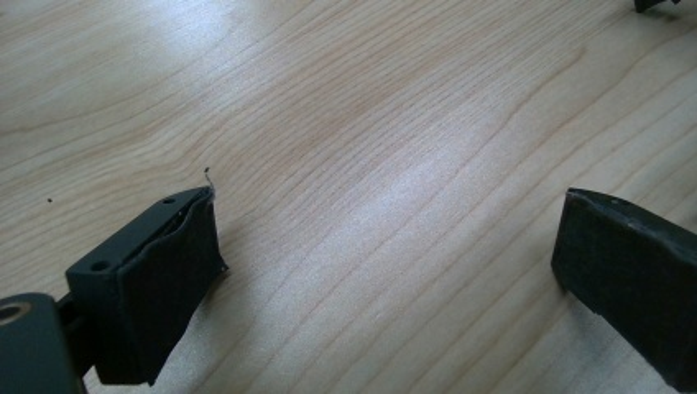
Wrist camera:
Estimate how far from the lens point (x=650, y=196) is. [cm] 10.5
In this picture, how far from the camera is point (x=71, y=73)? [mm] 127
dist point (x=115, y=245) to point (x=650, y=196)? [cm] 13.7
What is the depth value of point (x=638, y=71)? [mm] 125
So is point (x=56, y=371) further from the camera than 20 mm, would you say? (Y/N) Y
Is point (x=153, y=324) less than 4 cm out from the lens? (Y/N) N
